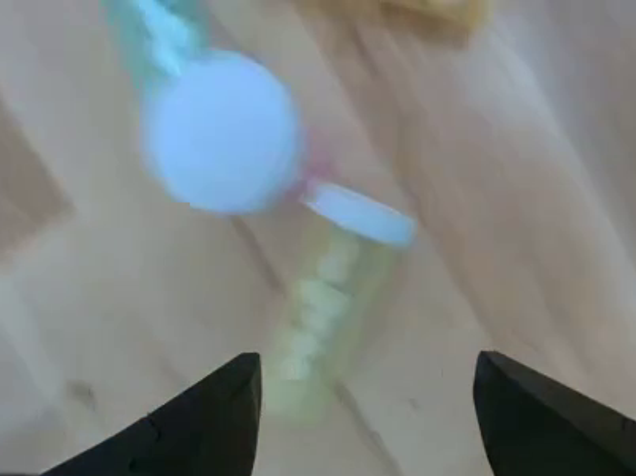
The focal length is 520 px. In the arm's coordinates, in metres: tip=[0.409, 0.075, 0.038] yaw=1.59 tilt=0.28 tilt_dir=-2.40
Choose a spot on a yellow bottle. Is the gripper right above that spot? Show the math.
Yellow bottle: pixel (320, 309)
Where the gripper would land: (384, 327)
Gap right in the picture ≈ -0.019 m
Gap up in the picture ≈ 0.005 m
Picture right, in the arm's axes = (cos(yaw), sin(yaw)) = (cos(1.59), sin(1.59)) = (-0.019, 1.000)
Picture up, in the arm's axes = (-sin(yaw), cos(yaw)) = (-1.000, -0.019)
Move = gap right × picture right + gap up × picture up = -0.019 × (-0.019, 1.000) + 0.005 × (-1.000, -0.019) = (-0.005, -0.019) m
Goal = tip + move = (0.409, 0.075) + (-0.005, -0.019) = (0.404, 0.056) m
Distance to move = √((-0.005)² + (-0.019)²) = 0.01965 m
Lined up (within 0.02 m)? 0.01965 < 0.02, so yes
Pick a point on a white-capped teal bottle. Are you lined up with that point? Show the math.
White-capped teal bottle: pixel (219, 128)
Where the gripper would land: (384, 327)
Gap right in the picture ≈ -0.024 m
Gap up in the picture ≈ 0.048 m
Picture right, in the arm's axes = (cos(yaw), sin(yaw)) = (cos(1.59), sin(1.59)) = (-0.019, 1.000)
Picture up, in the arm's axes = (-sin(yaw), cos(yaw)) = (-1.000, -0.019)
Move = gap right × picture right + gap up × picture up = -0.024 × (-0.019, 1.000) + 0.048 × (-1.000, -0.019) = (-0.048, -0.025) m
Goal = tip + move = (0.409, 0.075) + (-0.048, -0.025) = (0.361, 0.050) m
Distance to move = √((-0.048)² + (-0.025)²) = 0.054 m
Lined up (within 0.02 m)? 0.054 ≥ 0.02, so no
